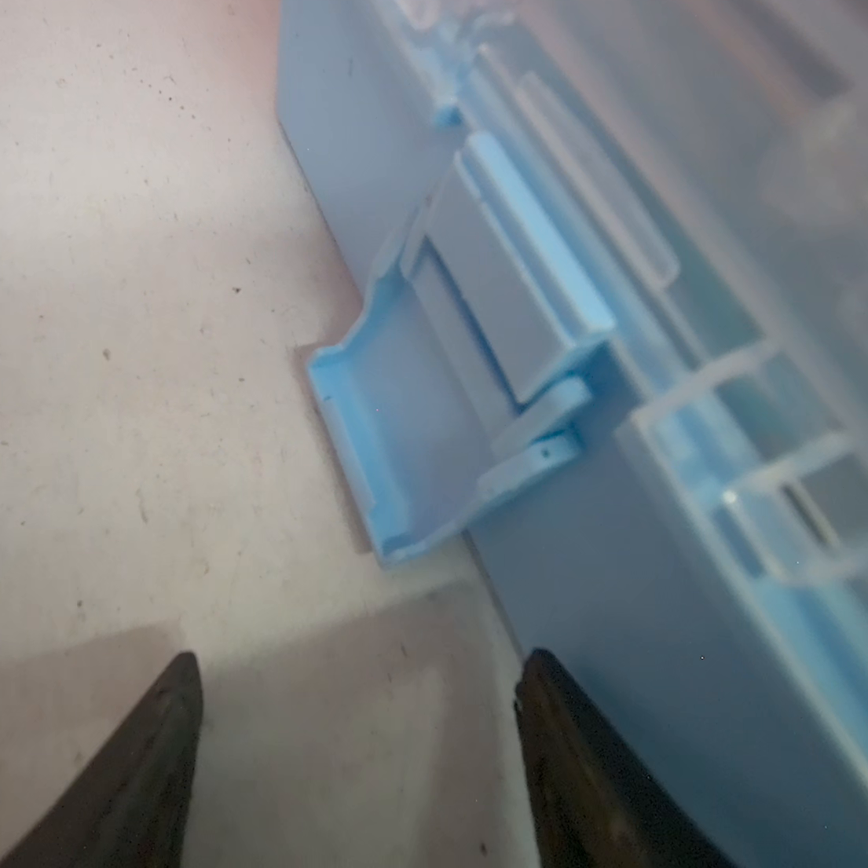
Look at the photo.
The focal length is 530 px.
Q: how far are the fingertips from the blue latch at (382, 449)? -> Roughly 2 inches.
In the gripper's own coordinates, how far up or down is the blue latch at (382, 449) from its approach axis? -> Up by 1 inch.
